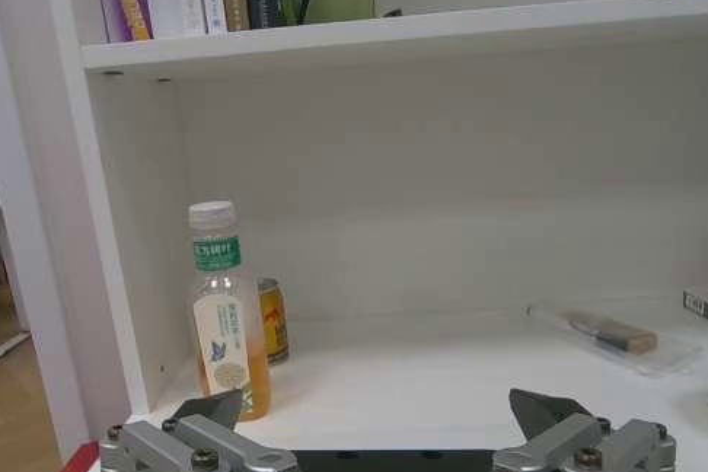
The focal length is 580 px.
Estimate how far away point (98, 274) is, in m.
0.781
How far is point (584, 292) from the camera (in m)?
0.769
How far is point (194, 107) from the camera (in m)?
0.715
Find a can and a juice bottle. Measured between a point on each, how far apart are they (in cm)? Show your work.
Can: pixel (273, 300), depth ≈ 63.4 cm
Juice bottle: pixel (223, 296), depth ≈ 50.4 cm
Offset across the image ≈ 2.9 cm
Depth offset = 63.4 - 50.4 = 13.0 cm
Total distance = √(offset across the image² + depth offset²) = √(2.9² + 13.0²) = 13.3 cm
